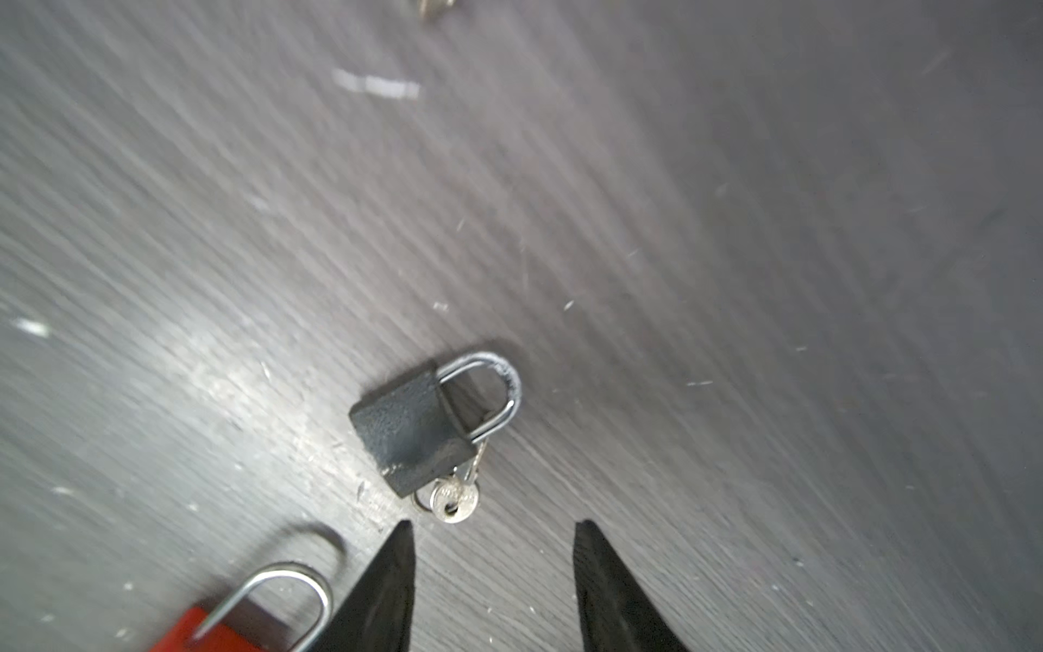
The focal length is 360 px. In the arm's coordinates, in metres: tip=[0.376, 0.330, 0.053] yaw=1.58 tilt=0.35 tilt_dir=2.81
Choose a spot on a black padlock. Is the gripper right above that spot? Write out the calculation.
Black padlock: pixel (418, 442)
Where the gripper would land: (482, 466)
Offset right in the picture ≈ -0.021 m
Offset up in the picture ≈ 0.013 m
Picture right, in the arm's axes = (cos(yaw), sin(yaw)) = (cos(1.58), sin(1.58)) = (-0.009, 1.000)
Picture up, in the arm's axes = (-sin(yaw), cos(yaw)) = (-1.000, -0.009)
Move = offset right × picture right + offset up × picture up = -0.021 × (-0.009, 1.000) + 0.013 × (-1.000, -0.009) = (-0.013, -0.021) m
Goal = tip + move = (0.376, 0.330) + (-0.013, -0.021) = (0.363, 0.309) m
Length of the move = √((-0.013)² + (-0.021)²) = 0.025 m
Lined up (within 0.02 m)? 0.025 ≥ 0.02, so no
